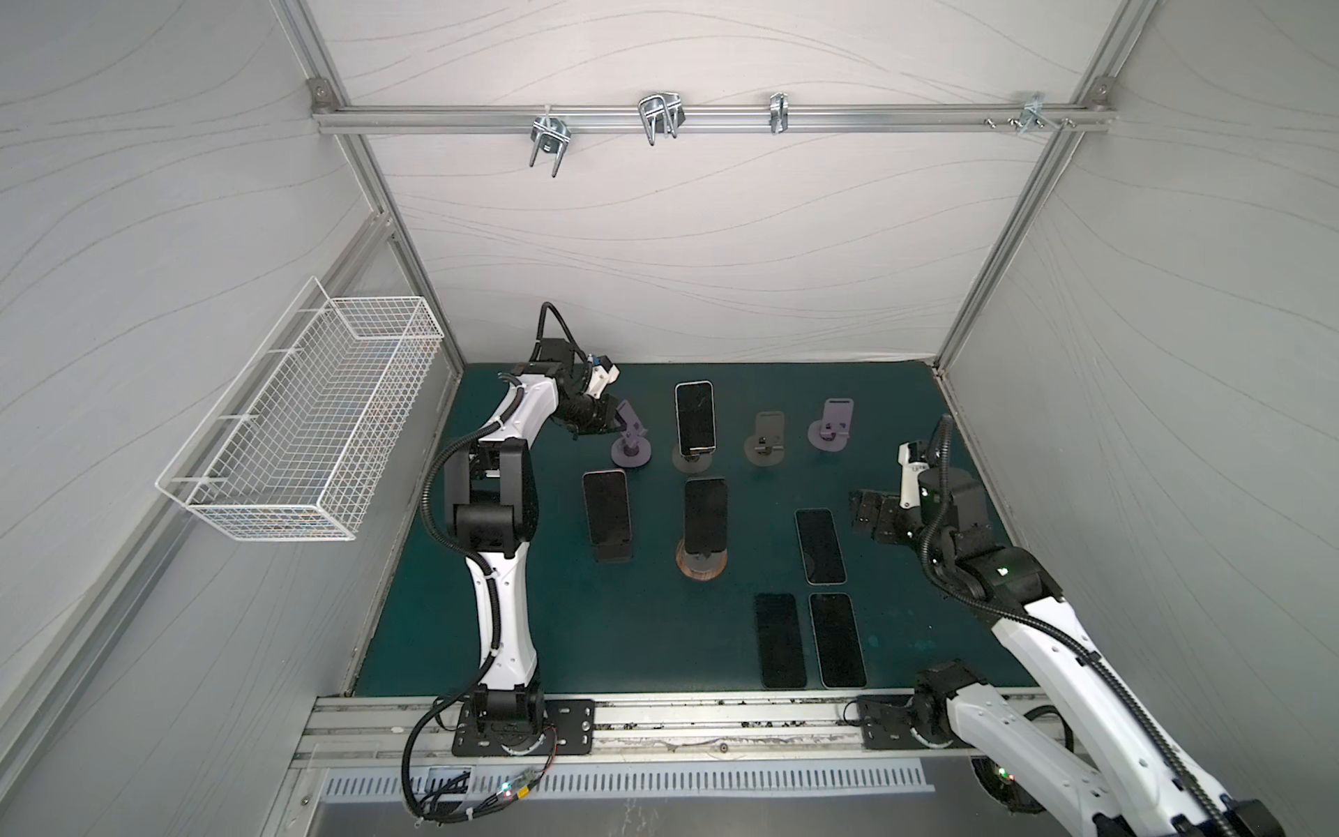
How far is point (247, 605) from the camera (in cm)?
65.8
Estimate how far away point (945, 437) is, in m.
0.557
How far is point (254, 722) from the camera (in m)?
0.664
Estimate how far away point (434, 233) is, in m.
1.003
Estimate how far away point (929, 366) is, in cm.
126.7
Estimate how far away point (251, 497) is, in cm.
62.9
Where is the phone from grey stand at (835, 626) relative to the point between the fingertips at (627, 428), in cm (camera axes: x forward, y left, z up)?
-16.4, -36.1, -32.0
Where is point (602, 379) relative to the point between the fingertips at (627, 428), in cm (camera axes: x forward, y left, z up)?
-4.9, 4.2, 9.3
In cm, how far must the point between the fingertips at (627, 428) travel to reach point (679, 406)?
11.4
